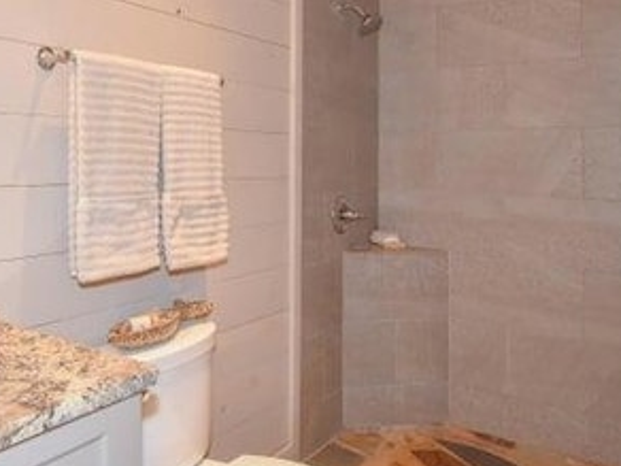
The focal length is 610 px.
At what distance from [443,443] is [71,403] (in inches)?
90.3

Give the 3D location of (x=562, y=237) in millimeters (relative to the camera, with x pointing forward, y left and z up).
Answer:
(2828, -997, 0)

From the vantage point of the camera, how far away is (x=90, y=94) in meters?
1.36

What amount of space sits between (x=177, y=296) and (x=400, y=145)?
162 cm

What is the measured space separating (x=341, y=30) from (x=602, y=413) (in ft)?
6.15

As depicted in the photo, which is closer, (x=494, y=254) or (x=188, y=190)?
(x=188, y=190)

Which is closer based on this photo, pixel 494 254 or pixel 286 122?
pixel 286 122

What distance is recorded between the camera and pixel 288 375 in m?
2.42

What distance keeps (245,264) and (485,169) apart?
1321 mm

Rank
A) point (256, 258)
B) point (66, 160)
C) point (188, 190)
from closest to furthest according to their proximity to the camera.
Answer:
1. point (66, 160)
2. point (188, 190)
3. point (256, 258)

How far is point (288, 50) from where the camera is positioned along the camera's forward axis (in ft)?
7.61

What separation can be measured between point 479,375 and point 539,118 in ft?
3.78

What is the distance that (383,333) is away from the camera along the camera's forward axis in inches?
115

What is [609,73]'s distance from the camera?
8.84 ft

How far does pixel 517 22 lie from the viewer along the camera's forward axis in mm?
2817

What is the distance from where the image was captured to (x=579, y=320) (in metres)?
2.83

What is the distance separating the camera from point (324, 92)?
258 cm

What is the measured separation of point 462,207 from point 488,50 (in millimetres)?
708

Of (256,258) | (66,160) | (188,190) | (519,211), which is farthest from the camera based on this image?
(519,211)

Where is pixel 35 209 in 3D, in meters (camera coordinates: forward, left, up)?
(1.34, 0.65, 0.05)

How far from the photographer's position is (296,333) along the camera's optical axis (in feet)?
8.03

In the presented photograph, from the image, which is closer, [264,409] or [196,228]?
[196,228]

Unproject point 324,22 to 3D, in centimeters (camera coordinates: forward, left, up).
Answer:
(255, -5, 88)
